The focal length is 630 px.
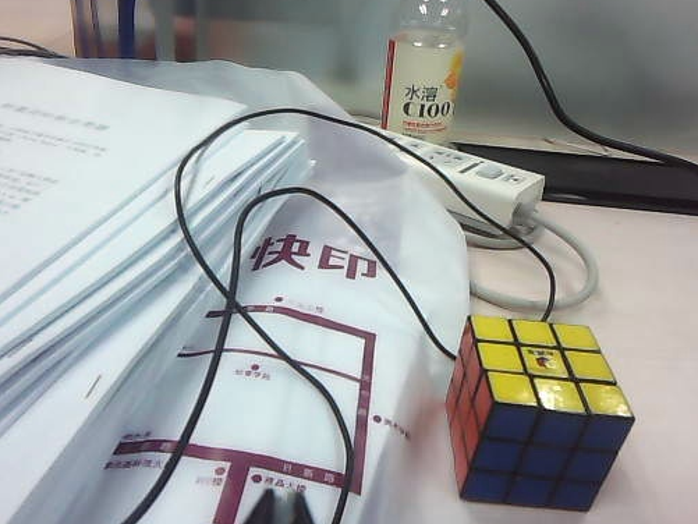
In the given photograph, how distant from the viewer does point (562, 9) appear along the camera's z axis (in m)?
0.598

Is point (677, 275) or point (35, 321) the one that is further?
point (677, 275)

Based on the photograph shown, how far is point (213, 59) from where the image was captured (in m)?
0.621

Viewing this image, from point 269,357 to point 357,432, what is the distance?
53 millimetres

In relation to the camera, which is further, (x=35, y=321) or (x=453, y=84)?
(x=453, y=84)

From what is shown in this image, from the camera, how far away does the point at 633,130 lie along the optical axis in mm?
663

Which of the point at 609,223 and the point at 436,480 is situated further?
the point at 609,223

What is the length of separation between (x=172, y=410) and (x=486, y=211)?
0.890ft

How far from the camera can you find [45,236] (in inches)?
10.58

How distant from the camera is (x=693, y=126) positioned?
0.659m

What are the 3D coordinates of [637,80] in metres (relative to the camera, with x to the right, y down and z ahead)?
(0.289, -0.182, 0.635)

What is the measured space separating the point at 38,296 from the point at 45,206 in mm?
67

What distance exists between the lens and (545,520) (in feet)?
0.892

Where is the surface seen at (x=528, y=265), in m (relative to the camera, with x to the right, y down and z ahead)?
(0.126, 0.002, 0.445)

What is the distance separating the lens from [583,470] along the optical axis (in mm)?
263

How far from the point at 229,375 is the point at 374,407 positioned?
65mm

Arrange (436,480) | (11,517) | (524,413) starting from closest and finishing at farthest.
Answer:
(11,517) < (524,413) < (436,480)

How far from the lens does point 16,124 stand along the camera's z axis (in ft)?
1.179

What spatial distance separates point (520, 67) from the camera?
0.628 meters

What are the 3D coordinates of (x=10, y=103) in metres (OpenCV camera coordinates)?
(-0.206, -0.096, 0.384)

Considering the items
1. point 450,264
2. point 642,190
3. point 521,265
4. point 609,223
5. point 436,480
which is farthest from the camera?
point 642,190

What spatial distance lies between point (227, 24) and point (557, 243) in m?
0.370

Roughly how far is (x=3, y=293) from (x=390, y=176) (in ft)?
0.848
